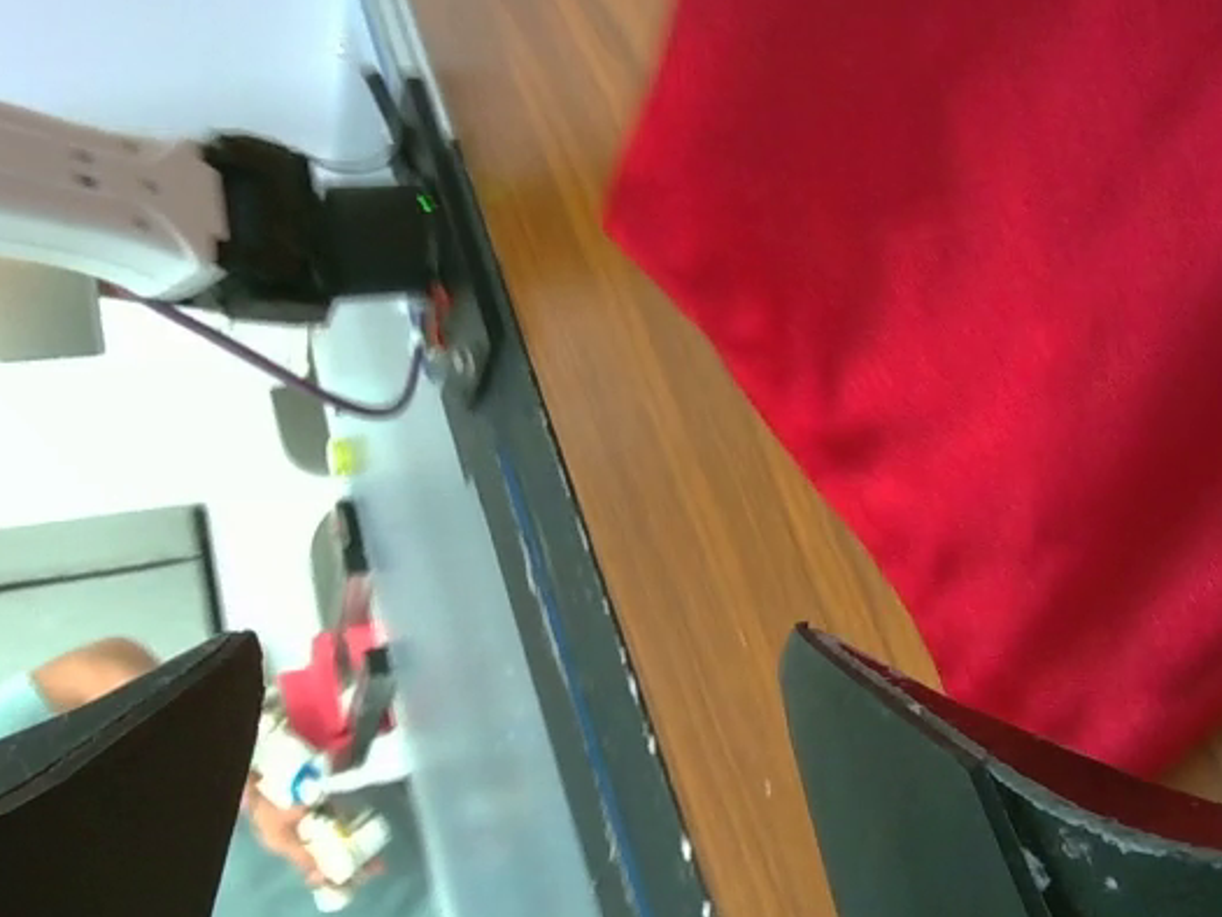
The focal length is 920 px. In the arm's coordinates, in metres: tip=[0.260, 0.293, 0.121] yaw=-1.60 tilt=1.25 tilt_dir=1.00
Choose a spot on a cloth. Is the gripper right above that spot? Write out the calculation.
Cloth: at (941, 196)
Spot straight below the gripper: (1005, 558)
Offset right in the picture ≈ -0.033 m
Offset up in the picture ≈ 0.068 m
Picture right, in the arm's axes = (cos(yaw), sin(yaw)) = (cos(-1.60), sin(-1.60)) = (-0.029, -1.000)
Picture up, in the arm's axes = (-sin(yaw), cos(yaw)) = (1.000, -0.029)
Move = offset right × picture right + offset up × picture up = -0.033 × (-0.029, -1.000) + 0.068 × (1.000, -0.029) = (0.069, 0.031) m
Target = tip + move = (0.260, 0.293) + (0.069, 0.031) = (0.329, 0.324) m
Length of the move = √(0.069² + 0.031²) = 0.076 m
Lined up (within 0.02 m)? 0.076 ≥ 0.02, so no
